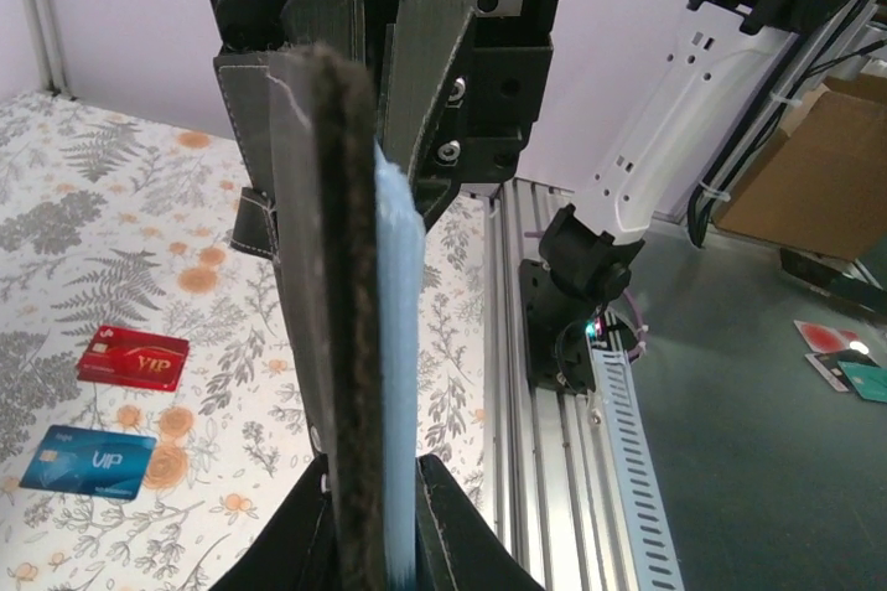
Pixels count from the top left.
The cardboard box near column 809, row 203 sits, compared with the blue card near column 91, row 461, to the right in the photo.
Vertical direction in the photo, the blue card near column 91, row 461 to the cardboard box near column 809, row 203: up.
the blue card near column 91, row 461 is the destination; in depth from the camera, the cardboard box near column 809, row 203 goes closer
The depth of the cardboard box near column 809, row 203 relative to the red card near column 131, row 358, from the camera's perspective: farther.
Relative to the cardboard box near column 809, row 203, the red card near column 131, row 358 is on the left in the image.
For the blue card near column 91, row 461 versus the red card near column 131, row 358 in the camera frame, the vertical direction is down.
